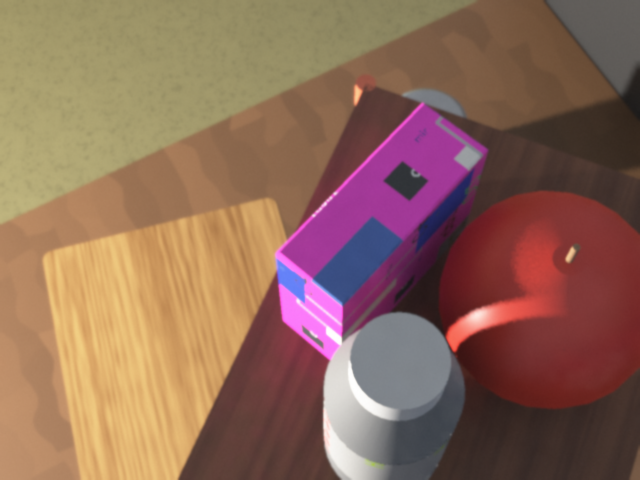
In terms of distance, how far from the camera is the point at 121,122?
197.0 centimetres

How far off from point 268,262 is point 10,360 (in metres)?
0.237

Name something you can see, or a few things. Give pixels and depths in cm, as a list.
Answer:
- box [379,230]: 35.1 cm

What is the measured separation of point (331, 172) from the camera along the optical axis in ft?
1.439

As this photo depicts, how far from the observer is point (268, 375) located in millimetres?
401

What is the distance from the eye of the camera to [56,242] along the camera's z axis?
0.920m

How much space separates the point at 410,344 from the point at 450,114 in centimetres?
17.2

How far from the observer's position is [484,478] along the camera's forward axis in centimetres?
38.4

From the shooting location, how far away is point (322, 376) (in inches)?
15.79

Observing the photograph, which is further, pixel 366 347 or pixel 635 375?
pixel 635 375

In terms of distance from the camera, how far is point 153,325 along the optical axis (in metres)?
0.886

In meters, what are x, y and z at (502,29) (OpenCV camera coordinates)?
(0.181, -0.209, 1.013)

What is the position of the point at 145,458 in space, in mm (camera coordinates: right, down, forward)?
(-143, 179, 838)

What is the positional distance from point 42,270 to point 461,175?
62.6 cm

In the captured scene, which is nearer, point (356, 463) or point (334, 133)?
point (356, 463)

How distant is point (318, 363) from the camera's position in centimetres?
40.3

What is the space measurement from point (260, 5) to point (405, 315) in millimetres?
1849

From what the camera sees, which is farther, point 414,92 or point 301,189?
point 301,189
